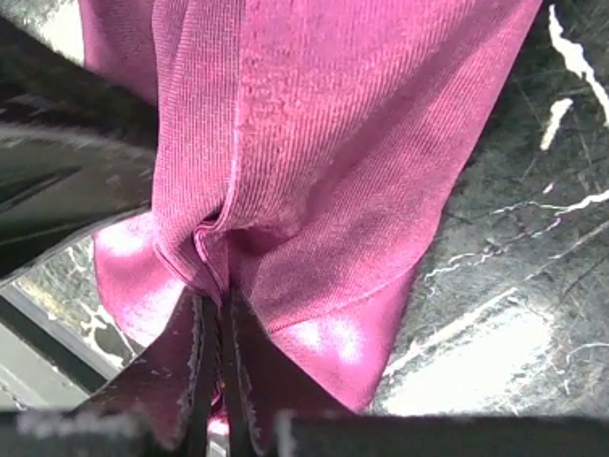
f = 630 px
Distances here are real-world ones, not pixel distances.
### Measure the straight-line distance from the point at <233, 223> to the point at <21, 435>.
8 centimetres

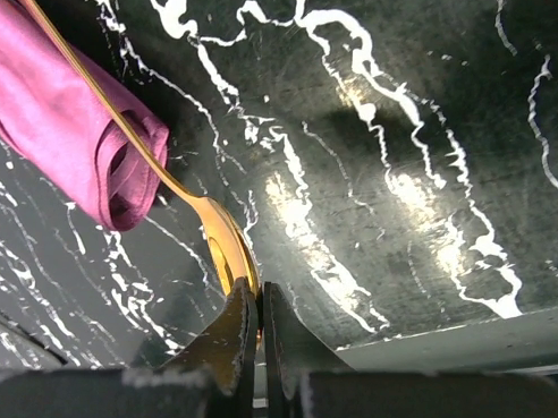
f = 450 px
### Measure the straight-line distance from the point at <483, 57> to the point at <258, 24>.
8 centimetres

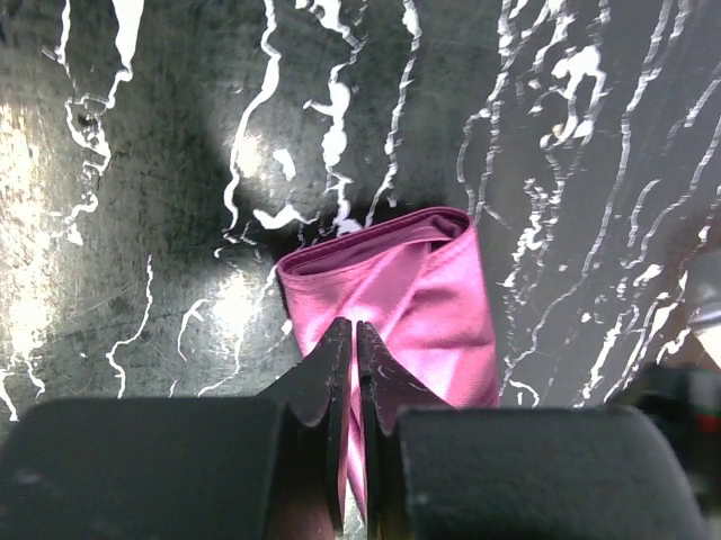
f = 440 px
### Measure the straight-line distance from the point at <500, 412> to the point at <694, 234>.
32 centimetres

